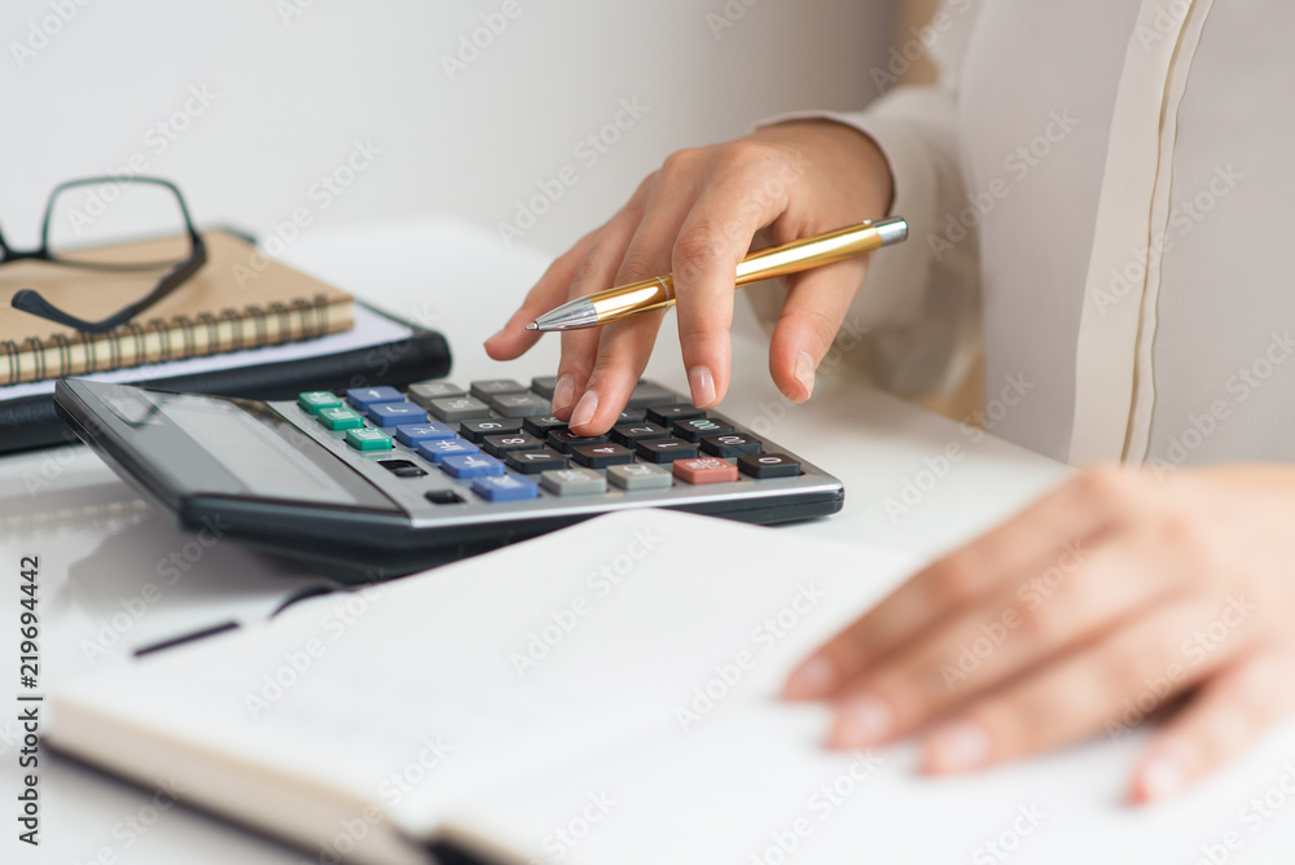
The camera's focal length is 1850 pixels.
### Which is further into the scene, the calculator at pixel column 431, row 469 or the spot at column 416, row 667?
the calculator at pixel column 431, row 469

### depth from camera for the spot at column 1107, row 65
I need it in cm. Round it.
56 centimetres

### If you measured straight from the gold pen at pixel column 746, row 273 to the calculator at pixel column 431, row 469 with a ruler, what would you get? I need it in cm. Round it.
13 centimetres

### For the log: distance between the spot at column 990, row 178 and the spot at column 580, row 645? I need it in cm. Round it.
31 centimetres

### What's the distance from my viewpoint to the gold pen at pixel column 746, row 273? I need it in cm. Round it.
52 centimetres

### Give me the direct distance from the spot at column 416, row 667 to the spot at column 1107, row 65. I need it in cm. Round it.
32 centimetres

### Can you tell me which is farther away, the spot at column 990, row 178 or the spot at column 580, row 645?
the spot at column 990, row 178

